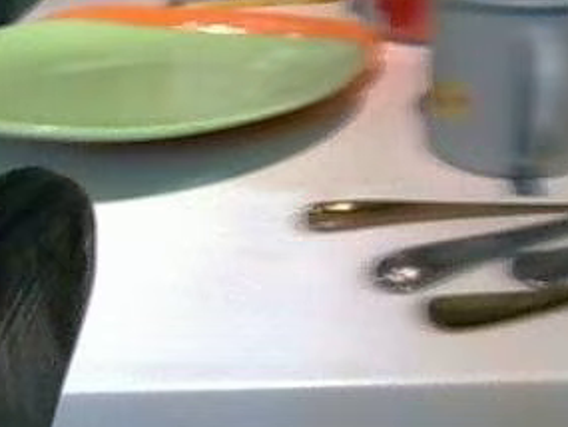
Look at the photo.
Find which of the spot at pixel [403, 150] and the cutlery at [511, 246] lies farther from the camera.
The spot at pixel [403, 150]
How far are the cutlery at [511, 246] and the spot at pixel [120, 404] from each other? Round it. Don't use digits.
Fourteen centimetres
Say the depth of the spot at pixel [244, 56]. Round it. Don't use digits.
Forty-seven centimetres
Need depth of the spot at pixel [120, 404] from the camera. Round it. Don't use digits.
Twenty-three centimetres
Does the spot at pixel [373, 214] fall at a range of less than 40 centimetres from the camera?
Yes
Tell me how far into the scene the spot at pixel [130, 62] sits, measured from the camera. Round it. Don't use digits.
Forty-seven centimetres
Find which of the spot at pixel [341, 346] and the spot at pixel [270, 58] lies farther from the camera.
The spot at pixel [270, 58]
